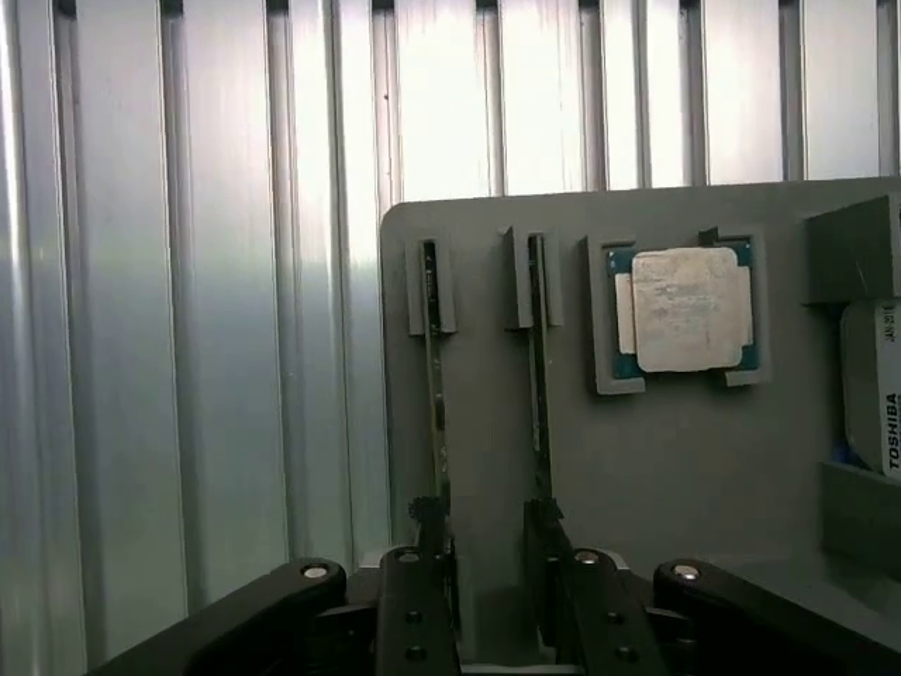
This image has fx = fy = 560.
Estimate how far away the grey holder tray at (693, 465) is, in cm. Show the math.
True size ≈ 17.3 cm
Edges: (391, 435), (841, 412)
Size in pixels = √((841 - 391)² + (435 - 412)²) = 451 px
Depth = focal length · true size / size in pixels = 560 · 17.3 / 451 = 21.5 cm
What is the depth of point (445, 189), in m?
0.212
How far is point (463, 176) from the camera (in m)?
0.213
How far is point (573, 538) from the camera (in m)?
0.209
